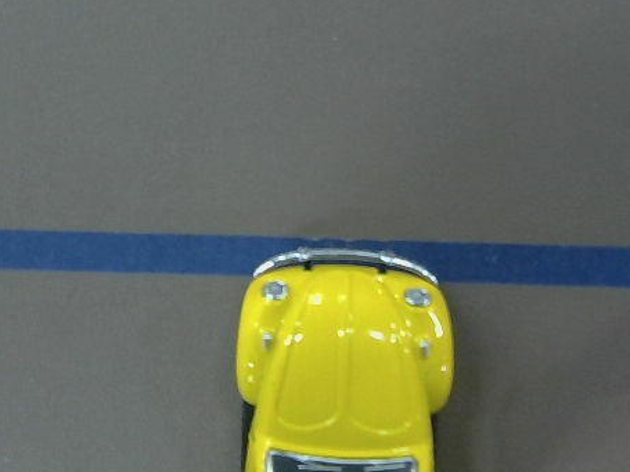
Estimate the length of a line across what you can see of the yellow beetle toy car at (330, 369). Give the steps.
Real size ~ 4.8 cm
Endpoints: (236, 369), (454, 369)
Apparent size = 454 - 236 = 218 px
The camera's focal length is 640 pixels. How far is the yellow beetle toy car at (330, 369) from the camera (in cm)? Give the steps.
Depth = focal length * real size / apparent size = 640 * 4.8 / 218 = 14.1 cm
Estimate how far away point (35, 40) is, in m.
0.163
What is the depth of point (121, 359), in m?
0.162
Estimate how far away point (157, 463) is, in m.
0.162
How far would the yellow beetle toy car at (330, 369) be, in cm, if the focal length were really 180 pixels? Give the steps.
Depth = focal length * real size / apparent size = 180 * 4.8 / 218 = 4.0 cm
